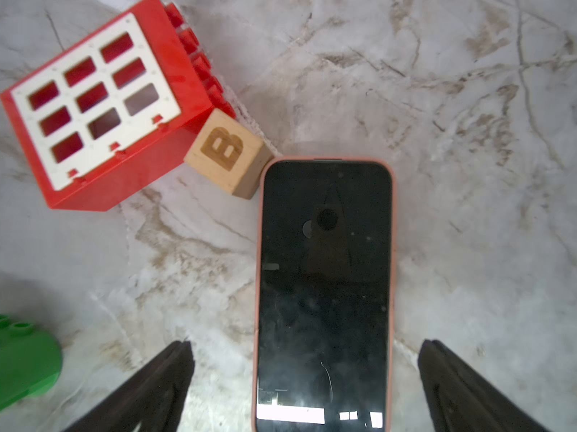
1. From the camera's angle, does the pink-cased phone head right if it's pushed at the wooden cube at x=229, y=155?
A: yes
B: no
B
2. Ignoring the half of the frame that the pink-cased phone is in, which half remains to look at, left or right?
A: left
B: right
A
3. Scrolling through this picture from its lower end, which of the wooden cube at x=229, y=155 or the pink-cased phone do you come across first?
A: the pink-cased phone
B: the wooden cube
A
